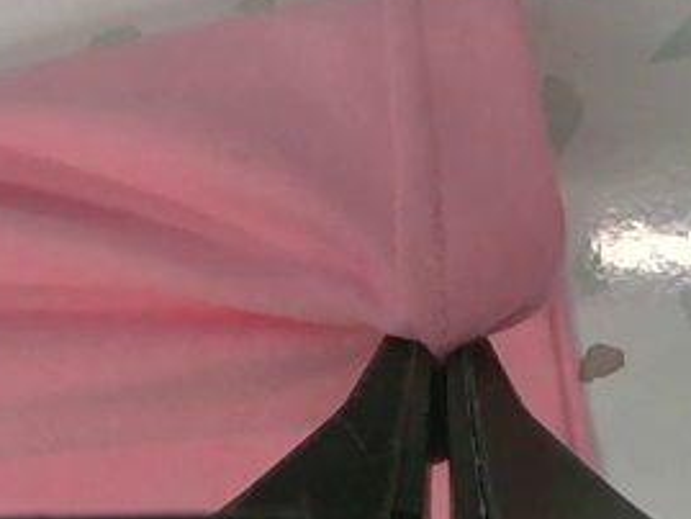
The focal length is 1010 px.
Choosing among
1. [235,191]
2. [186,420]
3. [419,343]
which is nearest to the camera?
[419,343]

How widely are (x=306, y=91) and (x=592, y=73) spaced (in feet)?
0.188

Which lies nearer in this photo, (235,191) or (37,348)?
(235,191)

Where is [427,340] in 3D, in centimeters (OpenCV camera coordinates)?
(1.1, 1.1, 13.5)

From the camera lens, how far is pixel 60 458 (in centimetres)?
22.8

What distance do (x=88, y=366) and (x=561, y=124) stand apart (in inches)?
4.26

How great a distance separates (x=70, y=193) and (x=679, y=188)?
0.123 m

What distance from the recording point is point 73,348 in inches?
8.35

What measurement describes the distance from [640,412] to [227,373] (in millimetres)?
92

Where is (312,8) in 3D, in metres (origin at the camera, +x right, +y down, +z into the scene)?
(-0.006, -0.050, 0.202)

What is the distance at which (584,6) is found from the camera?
0.195 meters

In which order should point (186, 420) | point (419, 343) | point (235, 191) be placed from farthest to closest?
point (186, 420), point (235, 191), point (419, 343)

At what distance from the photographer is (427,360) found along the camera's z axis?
0.416ft

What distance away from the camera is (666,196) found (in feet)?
0.674

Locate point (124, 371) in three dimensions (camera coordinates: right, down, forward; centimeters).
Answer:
(-4.4, 2.2, 21.1)

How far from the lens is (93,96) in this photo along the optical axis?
0.669ft

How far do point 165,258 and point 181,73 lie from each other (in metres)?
0.037

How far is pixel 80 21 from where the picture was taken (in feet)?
0.698

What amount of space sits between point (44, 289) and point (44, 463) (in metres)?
0.045

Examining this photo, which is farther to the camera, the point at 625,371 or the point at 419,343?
the point at 625,371

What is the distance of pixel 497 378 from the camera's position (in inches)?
4.66

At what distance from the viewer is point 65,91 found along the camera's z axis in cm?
20.6

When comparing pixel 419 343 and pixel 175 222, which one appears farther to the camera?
pixel 175 222
